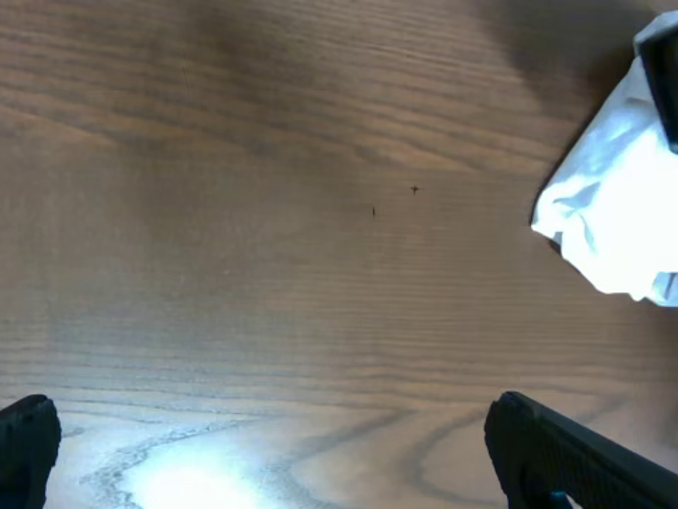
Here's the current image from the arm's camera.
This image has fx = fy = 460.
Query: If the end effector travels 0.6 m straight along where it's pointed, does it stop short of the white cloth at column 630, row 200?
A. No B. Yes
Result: A
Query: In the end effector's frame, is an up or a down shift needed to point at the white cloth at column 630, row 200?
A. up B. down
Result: B
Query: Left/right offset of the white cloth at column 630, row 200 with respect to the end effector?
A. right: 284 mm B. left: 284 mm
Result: A
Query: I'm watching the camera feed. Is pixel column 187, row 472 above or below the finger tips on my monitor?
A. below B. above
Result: A
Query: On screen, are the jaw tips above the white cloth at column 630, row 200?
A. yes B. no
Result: B
